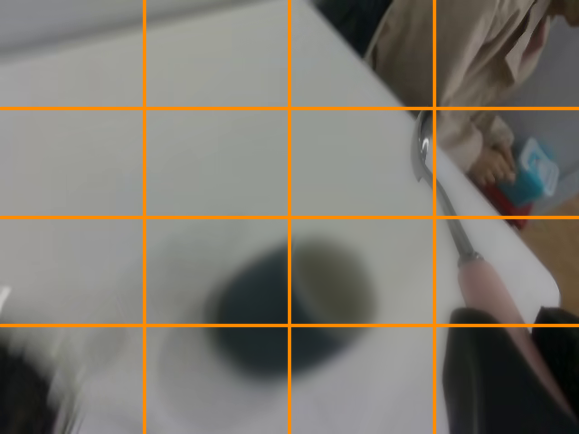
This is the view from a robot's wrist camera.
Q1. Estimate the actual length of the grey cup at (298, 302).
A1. Physically, the grey cup at (298, 302) is about 113 mm in length.

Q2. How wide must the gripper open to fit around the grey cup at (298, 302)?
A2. Side to side, the width of the grey cup at (298, 302) is about 77 mm.

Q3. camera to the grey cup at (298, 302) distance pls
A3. The depth of the grey cup at (298, 302) is 334 mm.

